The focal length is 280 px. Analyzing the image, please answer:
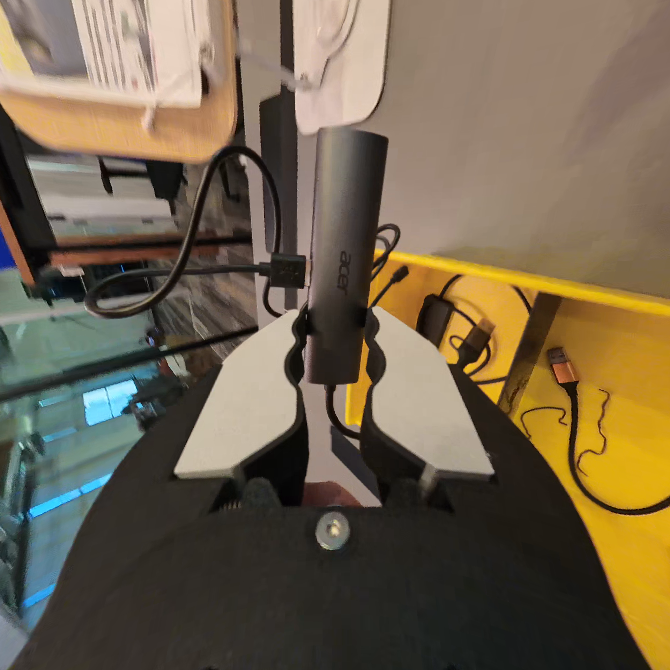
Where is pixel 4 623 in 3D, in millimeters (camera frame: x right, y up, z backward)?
(-3135, -2732, -2662)

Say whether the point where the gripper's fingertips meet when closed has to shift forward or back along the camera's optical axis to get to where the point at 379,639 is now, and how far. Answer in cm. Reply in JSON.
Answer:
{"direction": "back", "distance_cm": 10.5}

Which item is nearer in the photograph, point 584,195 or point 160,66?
point 584,195

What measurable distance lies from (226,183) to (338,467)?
201.6 cm

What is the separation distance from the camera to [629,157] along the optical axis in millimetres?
190

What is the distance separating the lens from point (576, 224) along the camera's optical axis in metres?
0.219

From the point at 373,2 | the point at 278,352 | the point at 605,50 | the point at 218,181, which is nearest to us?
the point at 278,352

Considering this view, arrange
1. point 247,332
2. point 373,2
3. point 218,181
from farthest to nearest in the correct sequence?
point 218,181, point 247,332, point 373,2

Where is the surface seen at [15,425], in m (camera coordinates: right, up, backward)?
(-4.872, -1.374, -4.282)

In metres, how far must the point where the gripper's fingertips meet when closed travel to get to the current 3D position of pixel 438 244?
0.220

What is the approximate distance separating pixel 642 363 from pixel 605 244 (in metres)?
0.092

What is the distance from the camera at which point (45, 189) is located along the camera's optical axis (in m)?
2.820

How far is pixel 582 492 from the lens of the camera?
259mm

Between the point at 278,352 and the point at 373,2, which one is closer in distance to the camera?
the point at 278,352

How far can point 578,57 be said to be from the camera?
196 millimetres

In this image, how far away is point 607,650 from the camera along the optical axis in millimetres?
40

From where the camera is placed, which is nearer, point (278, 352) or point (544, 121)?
point (278, 352)

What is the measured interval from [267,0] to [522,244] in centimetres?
51.4

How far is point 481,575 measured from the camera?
4.4 cm

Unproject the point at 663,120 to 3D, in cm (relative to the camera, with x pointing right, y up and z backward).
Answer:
(20.5, 13.4, -17.6)

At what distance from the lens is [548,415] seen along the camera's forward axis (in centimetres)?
26.5

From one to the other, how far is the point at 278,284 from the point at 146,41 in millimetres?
287

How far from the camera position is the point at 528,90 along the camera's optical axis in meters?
0.221

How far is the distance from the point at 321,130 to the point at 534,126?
0.217 m

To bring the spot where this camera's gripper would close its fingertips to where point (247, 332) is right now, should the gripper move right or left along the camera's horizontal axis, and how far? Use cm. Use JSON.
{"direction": "left", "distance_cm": 60.0}

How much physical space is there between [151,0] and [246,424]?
0.354 m

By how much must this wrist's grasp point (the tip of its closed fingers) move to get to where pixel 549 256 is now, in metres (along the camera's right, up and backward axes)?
(0.181, 0.056, -0.095)
